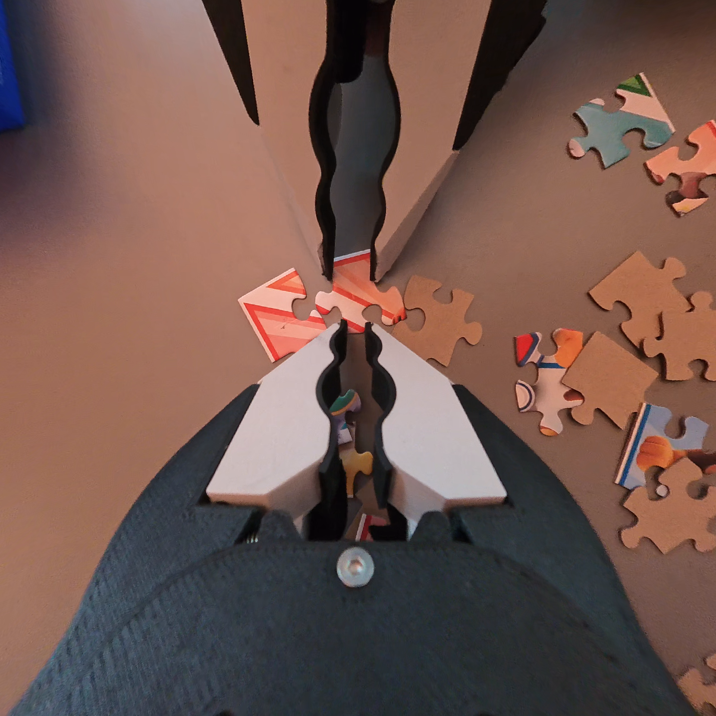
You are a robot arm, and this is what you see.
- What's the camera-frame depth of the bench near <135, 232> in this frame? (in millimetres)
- The camera is 156 millimetres from the bench near <135, 232>.
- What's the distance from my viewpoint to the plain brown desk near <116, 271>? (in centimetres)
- That's 15.6 centimetres.
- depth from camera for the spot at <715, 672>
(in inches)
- 5.9 inches from the camera.
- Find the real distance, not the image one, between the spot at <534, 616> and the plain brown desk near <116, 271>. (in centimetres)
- 20.6 centimetres or so.
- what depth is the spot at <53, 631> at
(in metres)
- The camera is 0.156 metres from the spot at <53, 631>.
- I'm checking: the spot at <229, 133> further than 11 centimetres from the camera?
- yes
